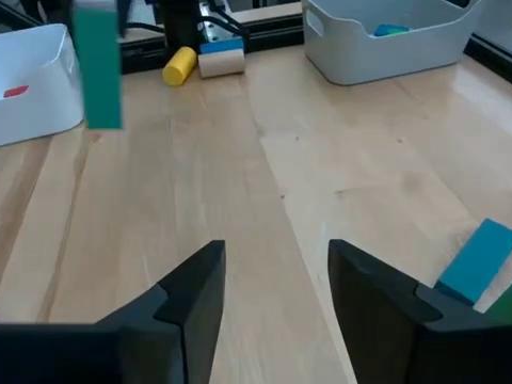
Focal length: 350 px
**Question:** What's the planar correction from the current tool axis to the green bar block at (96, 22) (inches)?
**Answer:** 3.9 in to the left, then 3.1 in up

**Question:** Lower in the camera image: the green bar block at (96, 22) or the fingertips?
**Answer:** the fingertips

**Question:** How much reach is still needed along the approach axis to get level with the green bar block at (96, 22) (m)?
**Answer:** 0.131 m

